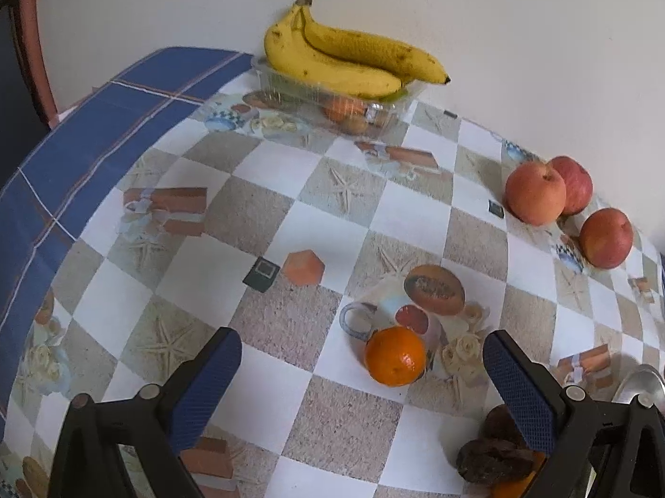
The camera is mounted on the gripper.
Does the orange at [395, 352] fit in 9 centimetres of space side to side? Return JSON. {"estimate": true}
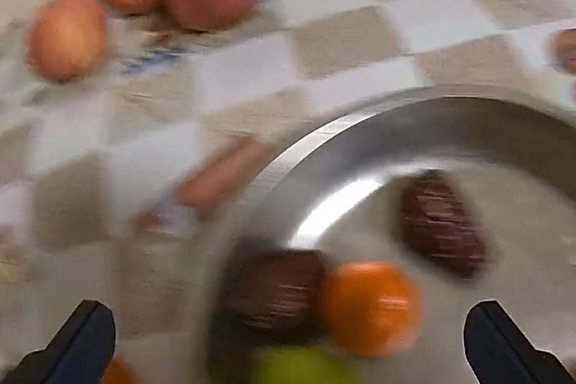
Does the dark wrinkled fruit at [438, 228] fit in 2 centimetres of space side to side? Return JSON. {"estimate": false}
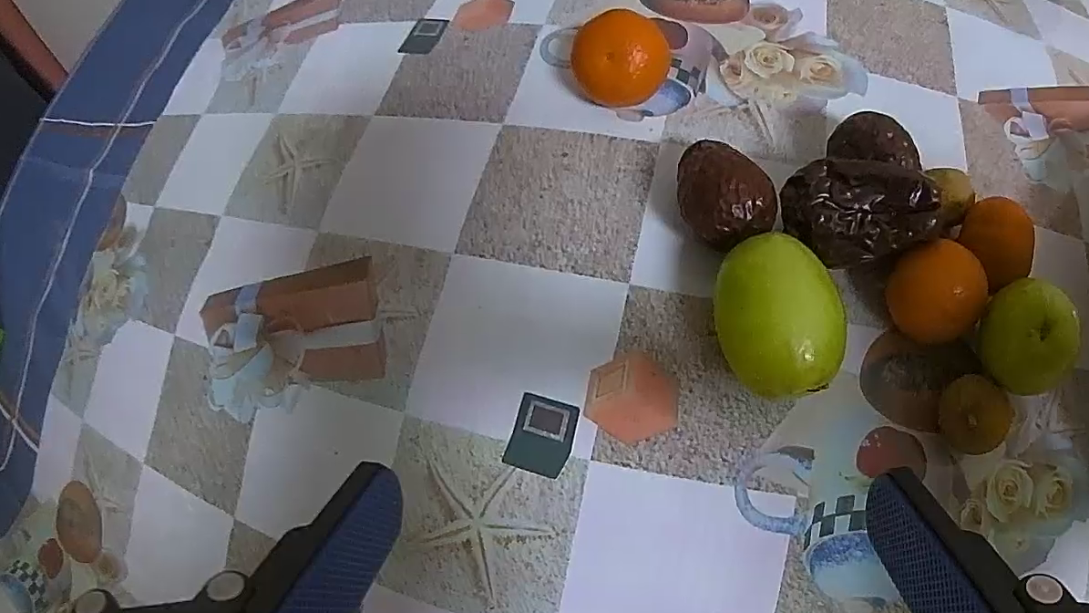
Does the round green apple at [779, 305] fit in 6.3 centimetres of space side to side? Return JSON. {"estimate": true}
